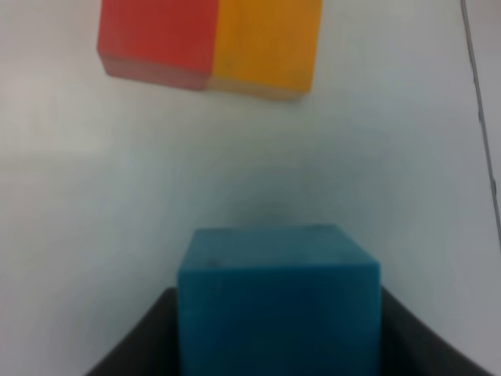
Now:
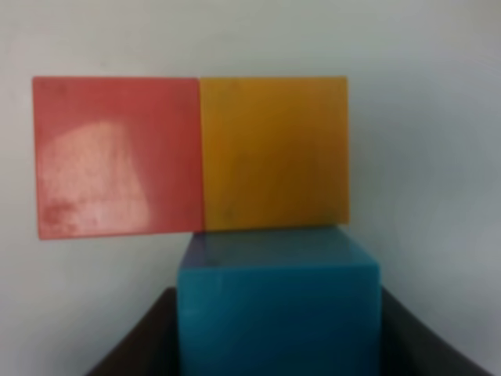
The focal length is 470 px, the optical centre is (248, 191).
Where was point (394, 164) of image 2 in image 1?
[347, 58]
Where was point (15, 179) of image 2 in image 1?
[63, 27]
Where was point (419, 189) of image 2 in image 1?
[365, 80]
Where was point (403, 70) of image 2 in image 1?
out of view
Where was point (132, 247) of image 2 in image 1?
[147, 94]
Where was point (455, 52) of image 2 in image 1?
out of view
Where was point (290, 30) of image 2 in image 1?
out of view
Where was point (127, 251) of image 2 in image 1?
[143, 96]
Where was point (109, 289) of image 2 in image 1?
[127, 123]
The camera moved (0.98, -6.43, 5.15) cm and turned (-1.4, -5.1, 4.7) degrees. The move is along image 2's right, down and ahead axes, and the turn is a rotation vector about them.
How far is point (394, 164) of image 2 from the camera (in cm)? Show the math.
Same point in image 1: (347, 58)
Lens distortion: small
With the camera's turn undone = (347, 58) rotated by (1.4, 5.1, -4.7) degrees = (380, 33)
Disparity in y = 33 - 164 = -131 px
Pixels from centre = 33 - 191 = -158 px
Depth = (focal length * move down - pixels from centre * move ahead) / disparity = (470 * (-6.43) - (-158) * 5.15) / (-131) = (-3022.1 - (-813.7)) / (-131) = -2208.4 / (-131) = 16.9 cm
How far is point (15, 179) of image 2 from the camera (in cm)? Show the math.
Same point in image 1: (63, 27)
Lens distortion: small
With the camera's turn undone = (63, 27) rotated by (1.4, 5.1, -4.7) degrees = (96, 33)
Disparity in y = 33 - 179 = -146 px
Pixels from centre = 33 - 191 = -158 px
Depth = (focal length * move down - pixels from centre * move ahead) / disparity = (470 * (-6.43) - (-158) * 5.15) / (-146) = (-3022.1 - (-813.7)) / (-146) = -2208.4 / (-146) = 15.1 cm
